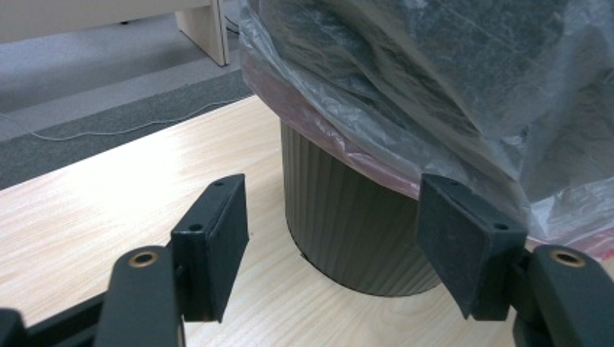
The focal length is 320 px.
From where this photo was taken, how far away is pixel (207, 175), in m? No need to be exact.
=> Approximately 0.37 m.
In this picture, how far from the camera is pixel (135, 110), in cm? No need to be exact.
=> It's 141 cm away.
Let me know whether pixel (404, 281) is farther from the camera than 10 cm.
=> yes
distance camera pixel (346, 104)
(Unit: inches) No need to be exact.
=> About 6 in from the camera.
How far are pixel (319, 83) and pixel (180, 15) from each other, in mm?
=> ~2089 mm
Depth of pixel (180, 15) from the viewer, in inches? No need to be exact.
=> About 73 in from the camera.
